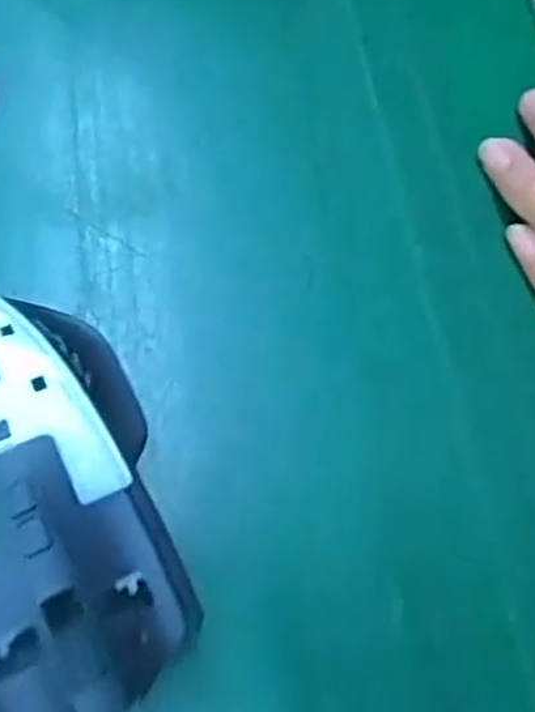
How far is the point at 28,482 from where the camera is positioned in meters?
0.208

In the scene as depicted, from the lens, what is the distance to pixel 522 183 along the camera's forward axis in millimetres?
278

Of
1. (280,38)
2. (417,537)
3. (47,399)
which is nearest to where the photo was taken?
(47,399)

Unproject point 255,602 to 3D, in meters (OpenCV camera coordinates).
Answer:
(-0.005, 0.061, 0.238)

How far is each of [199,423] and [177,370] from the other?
0.056 feet

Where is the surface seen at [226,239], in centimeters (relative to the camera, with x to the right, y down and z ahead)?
(-1.3, -3.7, 27.4)

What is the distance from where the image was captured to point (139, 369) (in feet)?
0.844

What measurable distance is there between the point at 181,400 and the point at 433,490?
0.239 feet

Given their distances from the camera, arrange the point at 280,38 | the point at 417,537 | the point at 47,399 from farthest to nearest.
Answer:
1. the point at 280,38
2. the point at 417,537
3. the point at 47,399

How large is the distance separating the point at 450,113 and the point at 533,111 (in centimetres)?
2.6

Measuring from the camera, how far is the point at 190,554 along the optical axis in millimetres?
237

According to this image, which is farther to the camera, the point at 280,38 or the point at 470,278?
the point at 280,38

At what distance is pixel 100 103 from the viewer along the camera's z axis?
0.286 meters

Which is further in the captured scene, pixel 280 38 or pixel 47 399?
pixel 280 38

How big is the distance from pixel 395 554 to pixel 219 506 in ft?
0.158

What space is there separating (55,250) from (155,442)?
0.069m

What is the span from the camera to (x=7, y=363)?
0.735ft

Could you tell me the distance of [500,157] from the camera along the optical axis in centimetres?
28.6

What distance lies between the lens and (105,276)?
0.265 meters

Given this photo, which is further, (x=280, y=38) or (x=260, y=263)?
(x=280, y=38)

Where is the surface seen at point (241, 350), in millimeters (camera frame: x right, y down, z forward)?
(-9, -2, 264)

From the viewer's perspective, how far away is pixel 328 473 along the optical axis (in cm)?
25.5

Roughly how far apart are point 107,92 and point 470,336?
14.2cm
